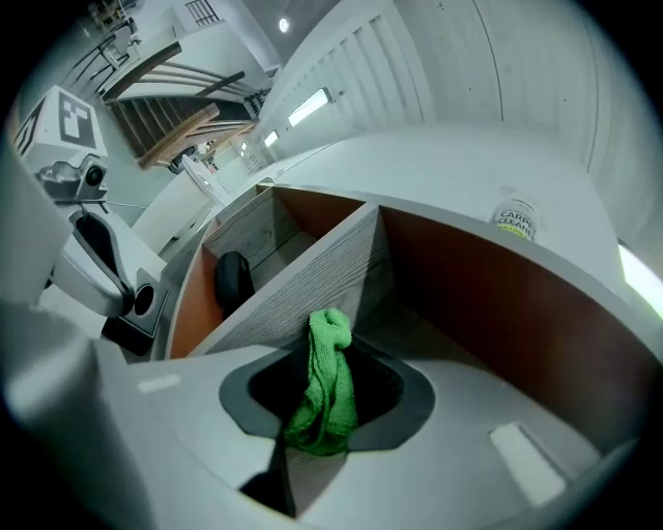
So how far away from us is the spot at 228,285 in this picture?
214 millimetres
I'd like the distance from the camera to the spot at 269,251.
386 millimetres
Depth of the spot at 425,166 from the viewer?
391 millimetres
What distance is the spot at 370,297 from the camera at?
143 millimetres
